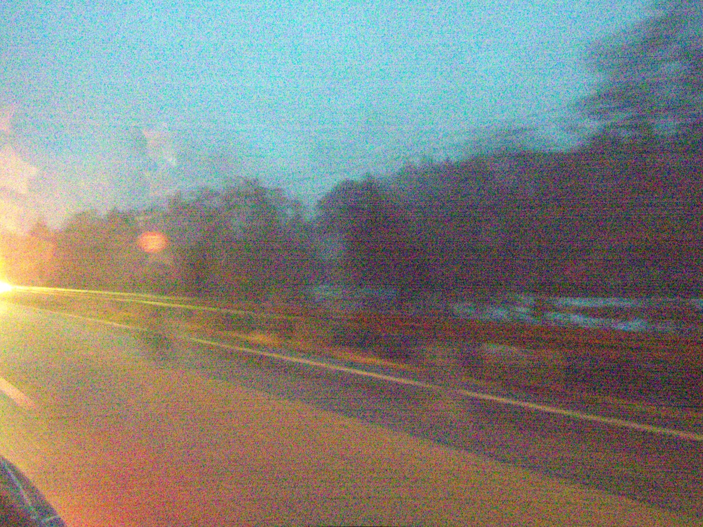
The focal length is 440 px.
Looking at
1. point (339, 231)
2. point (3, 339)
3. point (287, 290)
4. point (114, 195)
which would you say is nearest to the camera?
point (3, 339)

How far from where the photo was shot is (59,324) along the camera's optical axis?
12385mm

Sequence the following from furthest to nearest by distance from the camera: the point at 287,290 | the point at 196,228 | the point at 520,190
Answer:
the point at 196,228, the point at 287,290, the point at 520,190

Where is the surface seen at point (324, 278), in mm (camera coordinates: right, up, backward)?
(-2204, -1204, -36374)

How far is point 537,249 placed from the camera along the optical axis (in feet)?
83.5

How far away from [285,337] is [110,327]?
24.7m

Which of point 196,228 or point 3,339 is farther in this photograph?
point 196,228

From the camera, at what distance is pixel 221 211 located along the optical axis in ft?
166

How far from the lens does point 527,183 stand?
84.0ft

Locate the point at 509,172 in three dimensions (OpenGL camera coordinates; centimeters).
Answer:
(1019, 570, -2801)

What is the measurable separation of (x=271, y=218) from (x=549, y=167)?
43654 millimetres

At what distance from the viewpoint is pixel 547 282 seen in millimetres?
27458

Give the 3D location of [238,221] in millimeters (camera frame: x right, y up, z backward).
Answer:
(-13275, 4786, -51996)

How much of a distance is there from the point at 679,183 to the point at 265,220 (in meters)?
41.5

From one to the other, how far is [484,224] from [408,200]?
859 centimetres

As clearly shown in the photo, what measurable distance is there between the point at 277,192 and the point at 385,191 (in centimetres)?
2730

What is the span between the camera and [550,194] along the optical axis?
2450 centimetres

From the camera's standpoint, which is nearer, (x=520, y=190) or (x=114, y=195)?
(x=114, y=195)

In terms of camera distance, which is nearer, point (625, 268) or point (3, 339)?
point (3, 339)

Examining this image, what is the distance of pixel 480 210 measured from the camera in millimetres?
26916

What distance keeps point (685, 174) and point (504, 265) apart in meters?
11.1

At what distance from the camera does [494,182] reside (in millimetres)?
28219

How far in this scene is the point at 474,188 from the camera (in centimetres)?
2675
